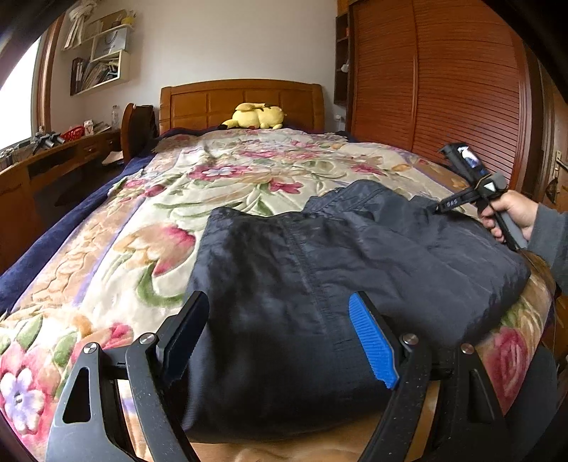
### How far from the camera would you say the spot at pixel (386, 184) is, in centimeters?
58.9

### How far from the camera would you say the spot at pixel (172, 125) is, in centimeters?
139.4

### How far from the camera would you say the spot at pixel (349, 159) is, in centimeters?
85.4

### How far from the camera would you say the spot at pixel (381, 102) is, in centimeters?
112.3

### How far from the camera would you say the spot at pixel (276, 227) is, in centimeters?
24.7

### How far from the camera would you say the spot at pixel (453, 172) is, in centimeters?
63.5

